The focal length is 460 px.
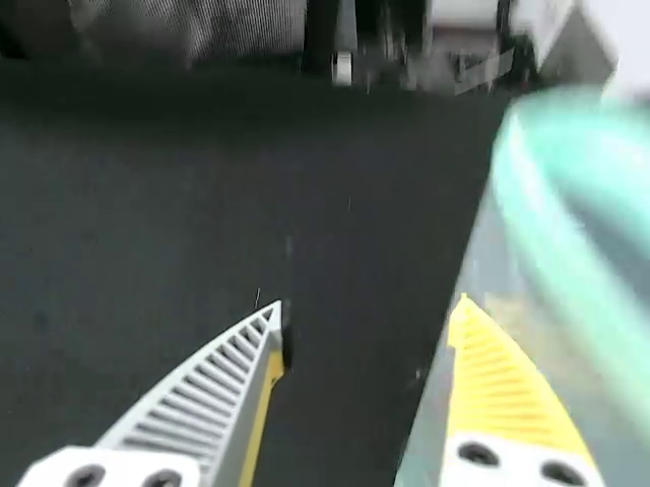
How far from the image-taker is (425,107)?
16.92 inches

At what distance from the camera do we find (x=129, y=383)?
27.9cm

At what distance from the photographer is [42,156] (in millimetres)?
371

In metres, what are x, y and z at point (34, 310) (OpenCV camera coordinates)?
(-0.181, 0.047, 0.300)

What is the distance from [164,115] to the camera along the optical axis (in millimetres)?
404

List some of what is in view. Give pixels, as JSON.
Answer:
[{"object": "pouch", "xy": [579, 213]}]

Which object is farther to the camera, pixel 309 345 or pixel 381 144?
pixel 381 144

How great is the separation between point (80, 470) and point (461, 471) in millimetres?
58

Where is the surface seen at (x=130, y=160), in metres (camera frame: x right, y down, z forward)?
(-0.148, -0.063, 0.374)

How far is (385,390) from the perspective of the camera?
288 mm

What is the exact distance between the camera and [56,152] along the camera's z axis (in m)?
0.37

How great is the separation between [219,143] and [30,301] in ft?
0.60

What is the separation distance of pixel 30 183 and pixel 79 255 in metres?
0.08

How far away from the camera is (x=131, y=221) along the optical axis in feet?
1.12

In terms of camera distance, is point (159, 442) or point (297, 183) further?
point (297, 183)

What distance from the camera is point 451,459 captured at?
0.240ft

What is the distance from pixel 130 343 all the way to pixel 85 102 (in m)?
0.23

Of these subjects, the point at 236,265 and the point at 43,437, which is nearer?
the point at 43,437
